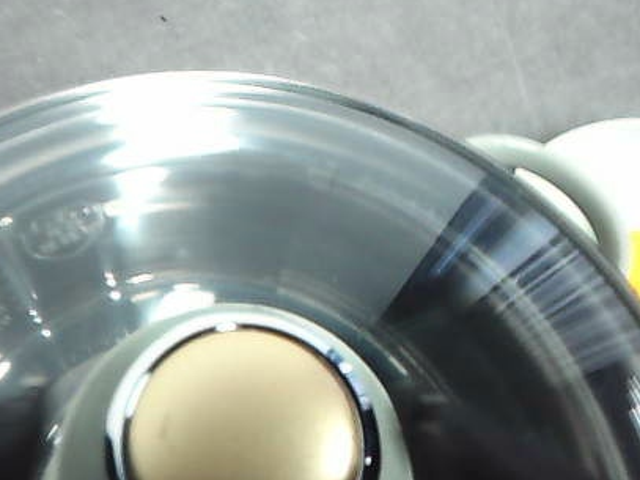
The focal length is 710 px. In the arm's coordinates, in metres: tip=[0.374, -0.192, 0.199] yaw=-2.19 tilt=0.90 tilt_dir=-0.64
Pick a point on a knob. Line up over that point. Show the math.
Knob: pixel (246, 454)
Spot straight below the gripper: (225, 401)
Error right in the image ≈ 0.000 m
Error up in the image ≈ -0.023 m
Image right, in the arm's axes = (cos(yaw), sin(yaw)) = (cos(-2.19), sin(-2.19)) = (-0.580, -0.814)
Image up, in the arm's axes = (-sin(yaw), cos(yaw)) = (0.814, -0.580)
Move = error right × image right + error up × image up = 0.000 × (-0.580, -0.814) + (-0.023) × (0.814, -0.580) = (-0.019, 0.013) m
New position = tip + move = (0.374, -0.192) + (-0.019, 0.013) = (0.355, -0.179) m
Distance to move = √((-0.019)² + 0.013²) = 0.023 m
Lined up before the move (within 0.02 m)? 0.023 ≥ 0.02, so no
